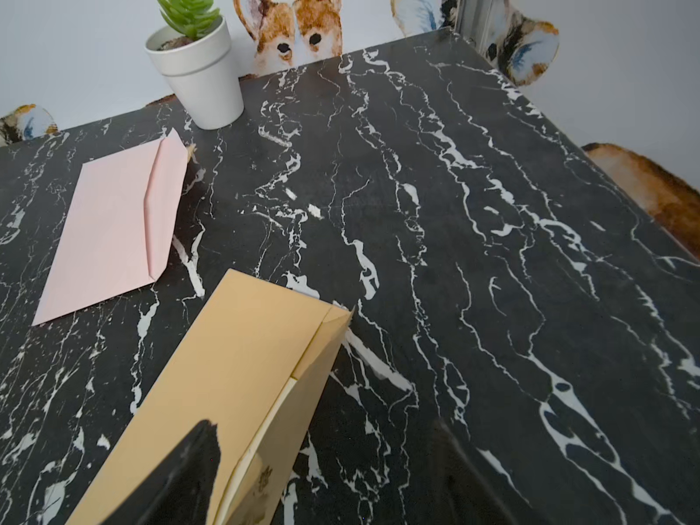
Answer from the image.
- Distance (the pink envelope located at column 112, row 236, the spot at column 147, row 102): 0.272 metres
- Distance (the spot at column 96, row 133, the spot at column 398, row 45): 0.442 metres
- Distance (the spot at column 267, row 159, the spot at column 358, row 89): 0.149 metres
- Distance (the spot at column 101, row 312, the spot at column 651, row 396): 0.374 metres
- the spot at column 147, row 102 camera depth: 0.430 metres
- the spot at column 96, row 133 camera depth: 0.389 metres
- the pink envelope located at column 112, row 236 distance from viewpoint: 0.271 metres
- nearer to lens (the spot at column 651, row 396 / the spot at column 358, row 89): the spot at column 651, row 396
